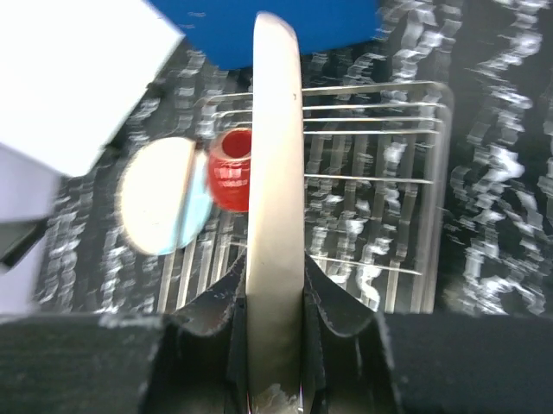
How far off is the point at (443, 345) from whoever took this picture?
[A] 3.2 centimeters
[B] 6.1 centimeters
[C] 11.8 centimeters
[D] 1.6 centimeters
[A]
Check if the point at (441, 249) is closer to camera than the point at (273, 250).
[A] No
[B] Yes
[A]
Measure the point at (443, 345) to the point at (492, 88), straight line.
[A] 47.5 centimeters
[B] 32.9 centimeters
[A]
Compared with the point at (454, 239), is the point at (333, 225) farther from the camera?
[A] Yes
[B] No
[A]
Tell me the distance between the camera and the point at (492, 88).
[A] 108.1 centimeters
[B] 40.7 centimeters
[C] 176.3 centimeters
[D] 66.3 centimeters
[B]
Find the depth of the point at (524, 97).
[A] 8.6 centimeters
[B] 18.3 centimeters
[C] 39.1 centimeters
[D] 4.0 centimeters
[C]
